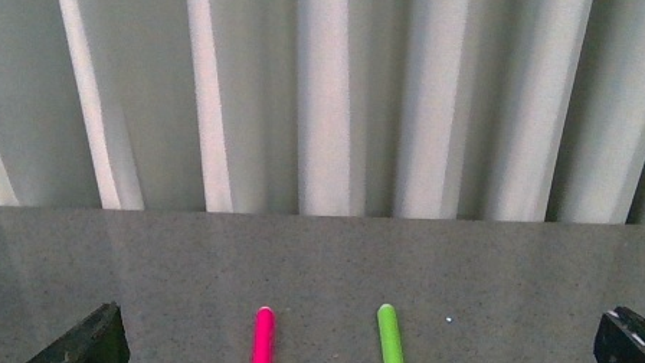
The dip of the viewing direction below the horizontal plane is 27 deg.
